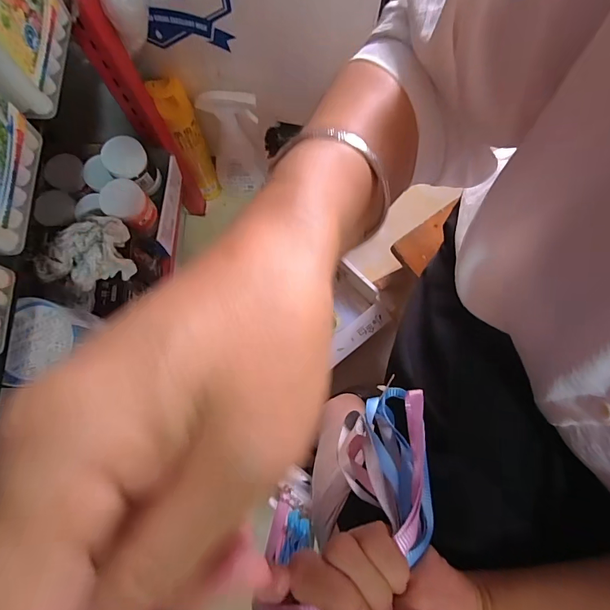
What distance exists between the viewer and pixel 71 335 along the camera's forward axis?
375 mm

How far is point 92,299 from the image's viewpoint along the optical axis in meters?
0.47

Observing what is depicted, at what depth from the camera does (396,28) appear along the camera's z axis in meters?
0.21

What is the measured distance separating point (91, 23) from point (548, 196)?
0.44 meters

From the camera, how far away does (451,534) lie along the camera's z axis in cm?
25.4

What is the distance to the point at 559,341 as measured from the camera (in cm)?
23.8

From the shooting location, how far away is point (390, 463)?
268 millimetres

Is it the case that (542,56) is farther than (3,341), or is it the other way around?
(3,341)

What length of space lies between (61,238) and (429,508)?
0.46m

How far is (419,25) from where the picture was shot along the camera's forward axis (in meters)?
0.20

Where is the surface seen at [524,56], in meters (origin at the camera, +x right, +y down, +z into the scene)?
(0.096, -0.109, 0.172)

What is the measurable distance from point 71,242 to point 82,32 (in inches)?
8.41

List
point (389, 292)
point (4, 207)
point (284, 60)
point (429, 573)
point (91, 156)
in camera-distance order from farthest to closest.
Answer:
point (389, 292) → point (91, 156) → point (284, 60) → point (4, 207) → point (429, 573)

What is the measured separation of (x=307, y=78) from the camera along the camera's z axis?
1.764 ft

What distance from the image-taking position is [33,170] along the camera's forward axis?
0.31 m

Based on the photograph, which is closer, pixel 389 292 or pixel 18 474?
pixel 18 474

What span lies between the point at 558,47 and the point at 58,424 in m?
0.22

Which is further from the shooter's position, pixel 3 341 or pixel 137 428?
pixel 3 341

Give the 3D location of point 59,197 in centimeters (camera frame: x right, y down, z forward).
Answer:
(-35.7, -15.6, 57.3)

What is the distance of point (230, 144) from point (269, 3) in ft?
0.73

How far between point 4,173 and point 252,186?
492 mm

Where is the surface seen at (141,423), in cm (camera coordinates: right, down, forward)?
(-3.1, 2.3, 7.5)

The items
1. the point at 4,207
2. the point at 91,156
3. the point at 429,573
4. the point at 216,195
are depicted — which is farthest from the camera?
the point at 216,195
